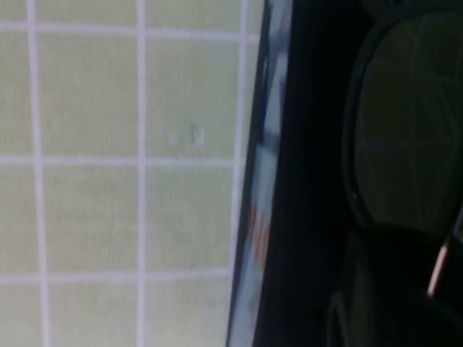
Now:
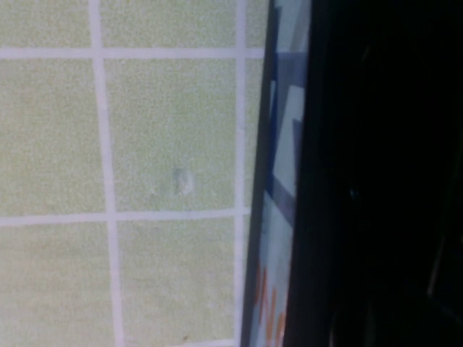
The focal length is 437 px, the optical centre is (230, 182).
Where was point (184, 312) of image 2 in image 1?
[194, 244]
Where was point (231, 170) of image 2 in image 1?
[235, 129]
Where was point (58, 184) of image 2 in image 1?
[104, 133]
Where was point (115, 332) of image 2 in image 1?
[139, 257]
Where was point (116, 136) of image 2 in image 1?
[149, 98]
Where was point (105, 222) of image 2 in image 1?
[137, 165]
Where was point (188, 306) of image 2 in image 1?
[197, 238]
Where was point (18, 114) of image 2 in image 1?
[78, 77]
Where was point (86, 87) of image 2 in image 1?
[129, 59]
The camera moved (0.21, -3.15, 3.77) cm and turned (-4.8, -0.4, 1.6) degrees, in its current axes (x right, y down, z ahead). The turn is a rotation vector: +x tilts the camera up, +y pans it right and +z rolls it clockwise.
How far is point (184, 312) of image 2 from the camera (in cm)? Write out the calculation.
Match in image 1: (194, 244)
Lens distortion: small
Without the rotation = (194, 244) rotated by (4.8, 0.4, -1.6) degrees = (199, 208)
Disparity in y = 208 − 312 = -104 px
Pixels from centre = 208 − 182 = 26 px
Depth = (focal length × move down − pixels from centre × move ahead) ÷ disparity = (437 × (-3.15) − 26 × 3.77) ÷ (-104) = (-1376.55 − 98.02) ÷ (-104) = -1474.57 ÷ (-104) = 14.2 cm
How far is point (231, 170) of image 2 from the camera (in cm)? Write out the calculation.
Match in image 1: (235, 129)
Lens distortion: small
Without the rotation = (235, 129) rotated by (4.8, 0.4, -1.6) degrees = (236, 91)
Disparity in y = 91 − 170 = -79 px
Pixels from centre = 91 − 182 = -91 px
Depth = (focal length × move down − pixels from centre × move ahead) ÷ disparity = (437 × (-3.15) − (-91) × 3.77) ÷ (-79) = (-1376.55 − (-343.07)) ÷ (-79) = -1033.48 ÷ (-79) = 13.1 cm
